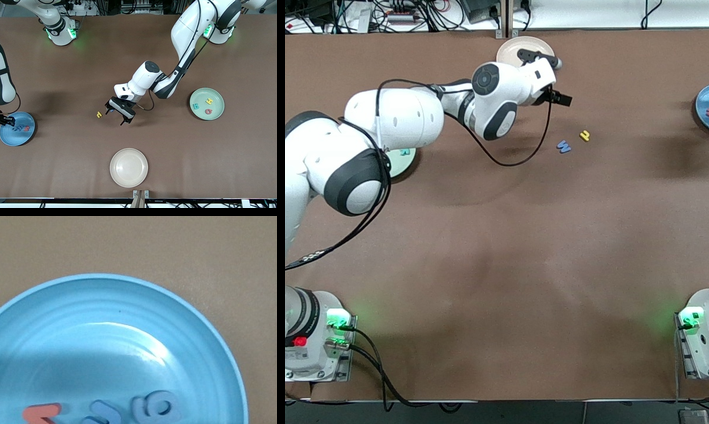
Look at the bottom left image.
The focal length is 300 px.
depth of the spot at (126, 406)
(in mm) A rough figure will do.
212 millimeters or so.
What's the depth of the spot at (154, 385) in this frame, in mm? A rough figure will do.
213 millimeters, roughly.
The spot at (126, 406) to the spot at (152, 263), how far, in mm? A rough figure will do.
I'd say 105 millimeters.
Calculate the distance from the spot at (154, 385) to the spot at (29, 418). (in mm) A rough figure will do.
They're about 89 millimeters apart.
Depth to the spot at (152, 263), please. (in mm) A rough figure will do.
I'd say 227 millimeters.
